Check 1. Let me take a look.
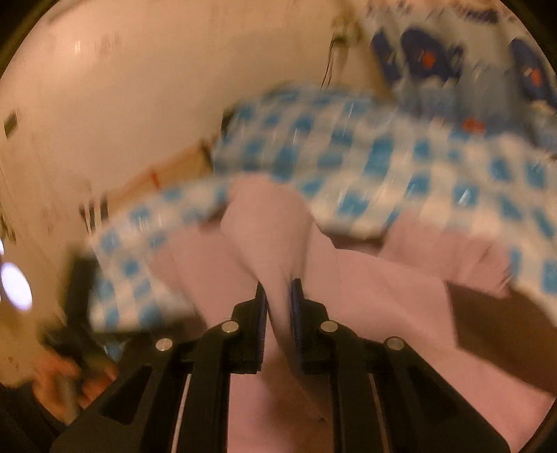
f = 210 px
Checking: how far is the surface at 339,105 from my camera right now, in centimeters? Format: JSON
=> {"result_cm": 48.7}
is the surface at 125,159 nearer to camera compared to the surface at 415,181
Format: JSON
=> {"result": false}
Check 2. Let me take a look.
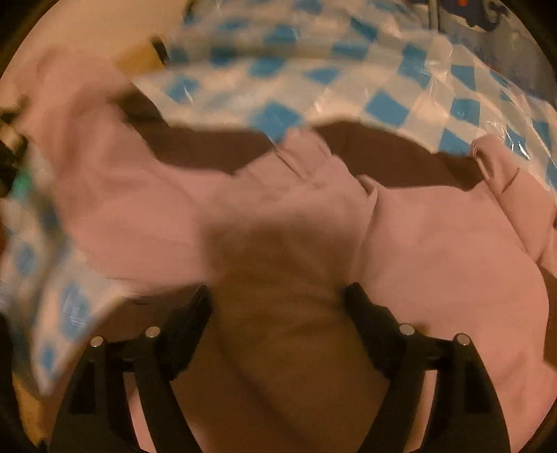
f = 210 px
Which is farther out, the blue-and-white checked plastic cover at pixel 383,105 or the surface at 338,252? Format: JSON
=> {"result": "blue-and-white checked plastic cover at pixel 383,105"}
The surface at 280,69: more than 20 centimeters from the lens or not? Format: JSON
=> {"result": true}
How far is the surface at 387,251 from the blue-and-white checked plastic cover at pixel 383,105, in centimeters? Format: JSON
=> {"result_cm": 22.8}
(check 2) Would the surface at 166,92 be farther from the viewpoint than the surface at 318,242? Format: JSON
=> {"result": true}
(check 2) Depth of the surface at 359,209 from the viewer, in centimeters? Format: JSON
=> {"result_cm": 13.9}
